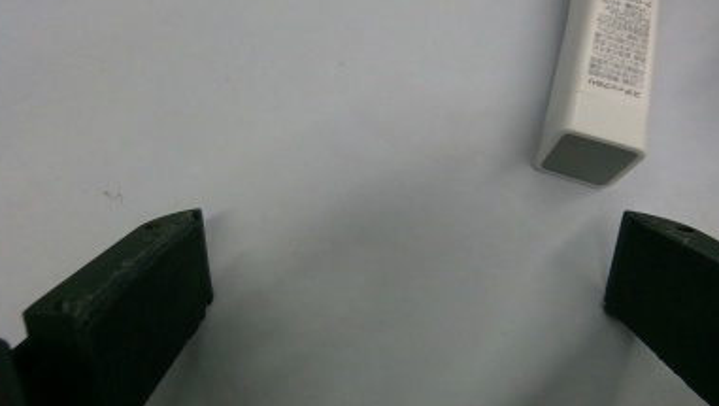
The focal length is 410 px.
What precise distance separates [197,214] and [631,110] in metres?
0.102

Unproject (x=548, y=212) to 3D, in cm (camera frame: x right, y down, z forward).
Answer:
(5.0, 0.3, 10.8)

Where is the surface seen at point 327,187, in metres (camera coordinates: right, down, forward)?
(-0.009, -0.004, 0.114)

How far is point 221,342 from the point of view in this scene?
98mm

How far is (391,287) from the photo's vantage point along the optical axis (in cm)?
10.1

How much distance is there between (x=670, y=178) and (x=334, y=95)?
3.89 inches

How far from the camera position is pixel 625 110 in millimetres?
96

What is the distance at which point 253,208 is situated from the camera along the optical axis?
0.112m

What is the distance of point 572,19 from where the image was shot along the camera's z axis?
0.116 metres

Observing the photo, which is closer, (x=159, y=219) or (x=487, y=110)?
(x=159, y=219)

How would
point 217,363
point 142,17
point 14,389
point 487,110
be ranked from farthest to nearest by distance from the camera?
point 142,17 > point 487,110 > point 217,363 > point 14,389

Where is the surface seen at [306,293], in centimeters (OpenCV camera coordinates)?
(-1.3, 2.2, 10.2)

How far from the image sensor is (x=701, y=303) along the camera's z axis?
0.064 meters

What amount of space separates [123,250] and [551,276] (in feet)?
0.307

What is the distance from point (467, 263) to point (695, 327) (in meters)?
0.047

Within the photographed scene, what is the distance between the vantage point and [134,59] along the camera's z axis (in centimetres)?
13.6

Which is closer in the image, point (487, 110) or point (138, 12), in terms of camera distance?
point (487, 110)

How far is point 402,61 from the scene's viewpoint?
0.131m

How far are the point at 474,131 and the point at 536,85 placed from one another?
0.027 meters

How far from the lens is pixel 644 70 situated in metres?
0.100

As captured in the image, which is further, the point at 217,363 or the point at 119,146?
the point at 119,146

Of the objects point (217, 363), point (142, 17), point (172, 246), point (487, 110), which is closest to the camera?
point (172, 246)

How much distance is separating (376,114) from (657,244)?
78 millimetres
